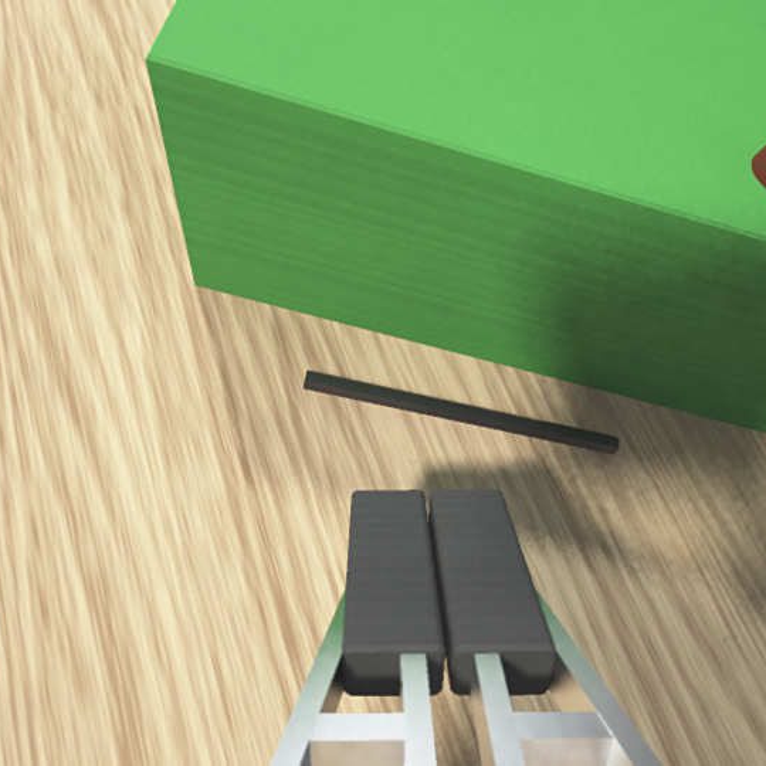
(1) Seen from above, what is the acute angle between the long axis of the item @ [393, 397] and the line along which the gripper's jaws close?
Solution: 9°.
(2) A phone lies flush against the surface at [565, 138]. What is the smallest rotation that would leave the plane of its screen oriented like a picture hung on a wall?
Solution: 90°.
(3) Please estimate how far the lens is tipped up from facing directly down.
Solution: 25°.
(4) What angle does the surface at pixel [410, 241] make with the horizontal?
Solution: 90°.
